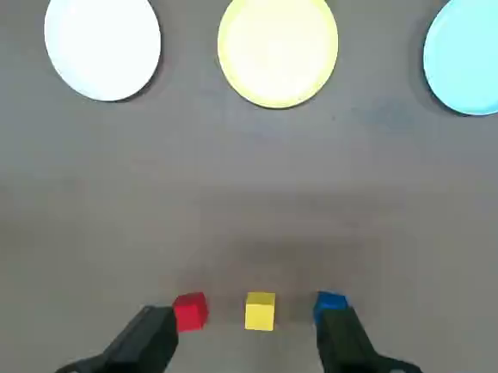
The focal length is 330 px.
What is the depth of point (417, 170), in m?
0.55
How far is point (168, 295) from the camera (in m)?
0.62
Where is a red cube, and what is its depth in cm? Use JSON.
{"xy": [189, 310], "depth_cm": 57.2}
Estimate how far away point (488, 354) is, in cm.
62.4
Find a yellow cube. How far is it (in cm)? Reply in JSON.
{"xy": [260, 310], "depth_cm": 56.8}
